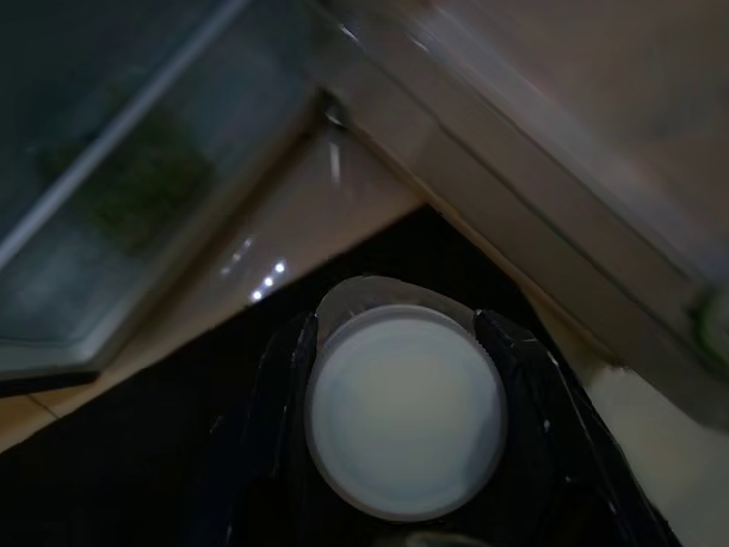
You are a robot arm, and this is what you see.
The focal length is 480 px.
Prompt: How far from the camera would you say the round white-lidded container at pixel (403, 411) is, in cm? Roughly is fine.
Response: 8 centimetres

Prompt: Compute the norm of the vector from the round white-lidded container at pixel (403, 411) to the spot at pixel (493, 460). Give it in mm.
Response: 16 millimetres

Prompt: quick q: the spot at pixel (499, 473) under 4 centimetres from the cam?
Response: no

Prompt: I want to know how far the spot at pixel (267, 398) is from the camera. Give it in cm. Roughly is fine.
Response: 7 centimetres

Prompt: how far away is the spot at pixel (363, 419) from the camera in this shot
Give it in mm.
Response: 80 millimetres

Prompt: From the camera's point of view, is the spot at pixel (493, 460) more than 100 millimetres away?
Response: no

